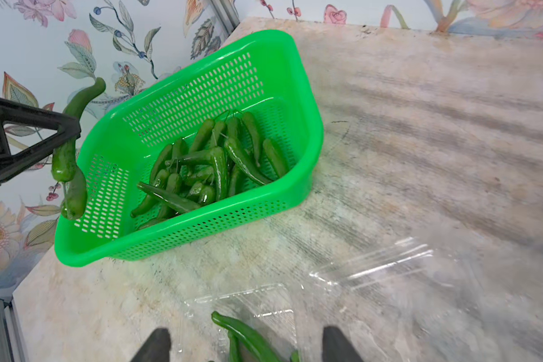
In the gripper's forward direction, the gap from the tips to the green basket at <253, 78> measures 16.9 in.
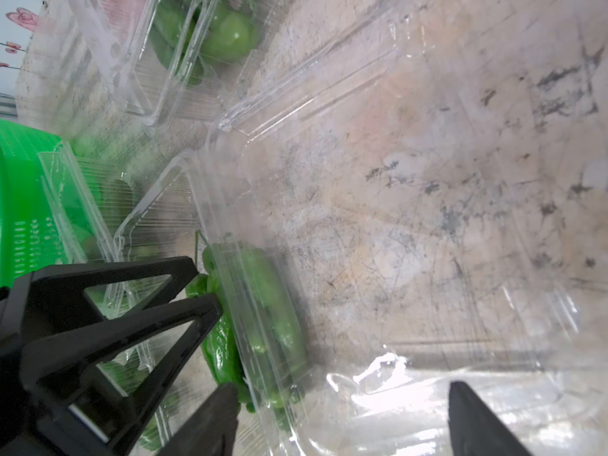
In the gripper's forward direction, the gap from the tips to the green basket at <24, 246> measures 8.6 in.
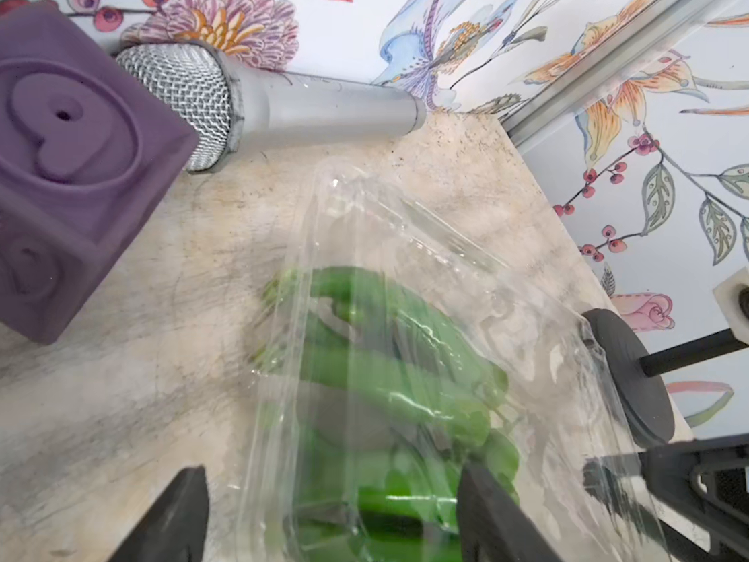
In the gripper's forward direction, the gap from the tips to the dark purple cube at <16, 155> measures 1.5 in.
